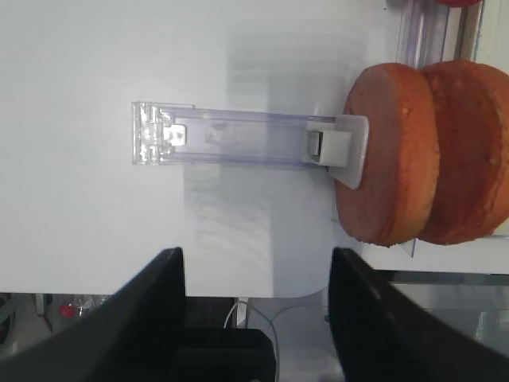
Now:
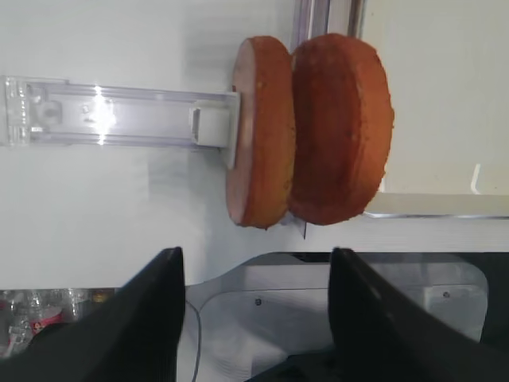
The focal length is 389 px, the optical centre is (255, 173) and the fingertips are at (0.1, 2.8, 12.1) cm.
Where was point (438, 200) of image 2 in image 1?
out of view
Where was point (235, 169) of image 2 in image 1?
[360, 189]
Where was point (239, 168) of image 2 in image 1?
[370, 188]
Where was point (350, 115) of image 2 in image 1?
[487, 139]
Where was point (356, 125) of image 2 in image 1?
[496, 148]
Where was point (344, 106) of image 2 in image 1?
[480, 130]
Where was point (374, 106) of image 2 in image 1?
out of view
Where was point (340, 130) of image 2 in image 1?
[474, 154]
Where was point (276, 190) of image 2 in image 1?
[417, 210]
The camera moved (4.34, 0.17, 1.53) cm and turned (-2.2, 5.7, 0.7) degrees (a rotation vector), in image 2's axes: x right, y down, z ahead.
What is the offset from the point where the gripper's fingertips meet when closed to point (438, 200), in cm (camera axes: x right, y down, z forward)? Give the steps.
Match in image 1: out of view, so can't triangulate
Estimated depth ≈ 27.7 cm
Right of the camera = (x − centre x) × depth ÷ focal length = (438 − 255) × 27.7 ÷ 389 = 13.0 cm
Down from the camera = (y − centre y) × depth ÷ focal length = (200 − 173) × 27.7 ÷ 389 = 1.9 cm
From the fingertips = (right, down, depth) − fingertips = (13.0, 1.9, 27.7) − (0.1, 2.8, 12.1) = (12.9, -0.9, 15.6) cm
Would closing now pinch that exact spot? no
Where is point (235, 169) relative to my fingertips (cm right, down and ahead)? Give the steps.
Match in image 1: (360, 189)
Lens distortion: small
Corrected for the turn = (360, 189) rotated by (2.2, -5.7, -0.7) degrees = (319, 173)
Shift in x = 319 − 235 = 84 px
Pixels from centre = 319 − 255 = 64 px
Depth = (focal length × move right − pixels from centre × move ahead) ÷ shift = (389 × 4.34 − 64 × 1.53) ÷ 84 = (1688.26 − 97.92) ÷ 84 = 1590.34 ÷ 84 = 18.9 cm
Right of the camera = (x − centre x) × depth ÷ focal length = (235 − 255) × 18.9 ÷ 389 = -1.0 cm
Down from the camera = (y − centre y) × depth ÷ focal length = (169 − 173) × 18.9 ÷ 389 = -0.2 cm
From the fingertips = (right, down, depth) − fingertips = (-1.0, -0.2, 18.9) − (0.1, 2.8, 12.1) = (-1.1, -3.0, 6.8) cm
Would closing now pinch that exact spot? no
